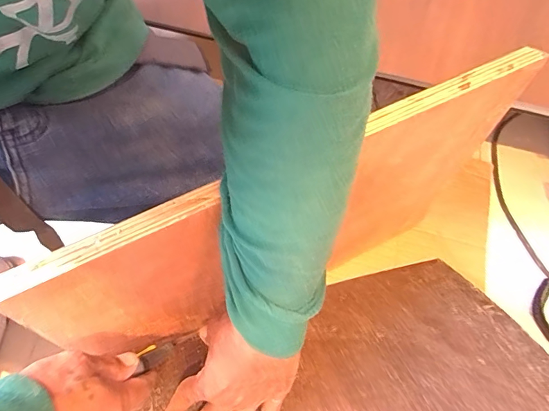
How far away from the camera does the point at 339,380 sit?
460mm

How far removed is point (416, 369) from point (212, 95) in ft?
1.224

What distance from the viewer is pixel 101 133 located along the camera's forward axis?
0.318 m

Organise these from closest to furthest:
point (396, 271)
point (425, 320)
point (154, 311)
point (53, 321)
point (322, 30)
1. point (322, 30)
2. point (53, 321)
3. point (154, 311)
4. point (425, 320)
5. point (396, 271)

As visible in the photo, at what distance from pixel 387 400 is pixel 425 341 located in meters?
0.093

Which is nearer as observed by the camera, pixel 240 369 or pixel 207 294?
pixel 240 369

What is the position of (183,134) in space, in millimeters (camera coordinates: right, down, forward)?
(-89, -69, 381)

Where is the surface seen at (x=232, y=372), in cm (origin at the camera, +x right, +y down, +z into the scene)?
(-3.7, 14.0, 34.1)

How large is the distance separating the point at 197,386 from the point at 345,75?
1.026 ft

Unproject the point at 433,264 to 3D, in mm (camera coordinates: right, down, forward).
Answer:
(230, 86, 640)

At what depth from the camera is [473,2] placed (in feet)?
1.823

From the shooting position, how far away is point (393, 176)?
450 mm

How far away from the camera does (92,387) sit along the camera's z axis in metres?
0.269

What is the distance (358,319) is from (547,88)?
1.257 ft

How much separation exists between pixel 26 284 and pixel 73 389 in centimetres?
7.8

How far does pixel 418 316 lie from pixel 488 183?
0.295m

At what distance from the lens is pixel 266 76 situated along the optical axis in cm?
19.6

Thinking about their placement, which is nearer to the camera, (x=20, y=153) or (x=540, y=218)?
(x=20, y=153)

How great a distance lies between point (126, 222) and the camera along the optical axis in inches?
11.22

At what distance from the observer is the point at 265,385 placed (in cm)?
35.6

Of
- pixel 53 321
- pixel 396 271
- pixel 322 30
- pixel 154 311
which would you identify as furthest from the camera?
pixel 396 271

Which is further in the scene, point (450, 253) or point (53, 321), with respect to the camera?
point (450, 253)

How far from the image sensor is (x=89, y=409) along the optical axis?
262 millimetres
